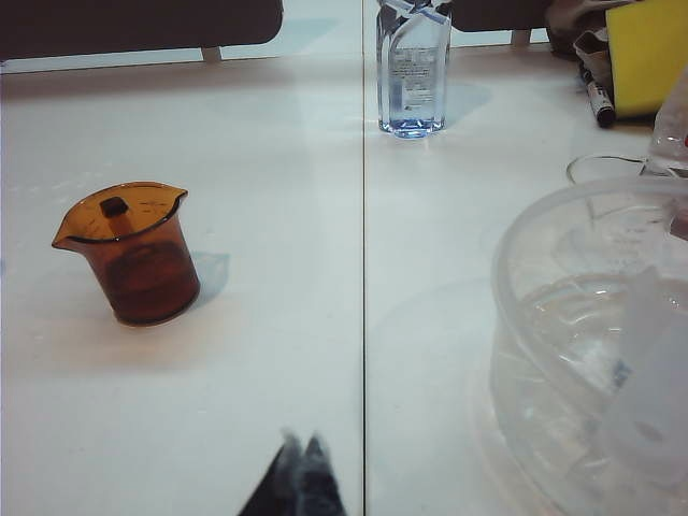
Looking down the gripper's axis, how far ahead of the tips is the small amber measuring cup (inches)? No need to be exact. approx. 6 inches
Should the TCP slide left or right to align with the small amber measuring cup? left
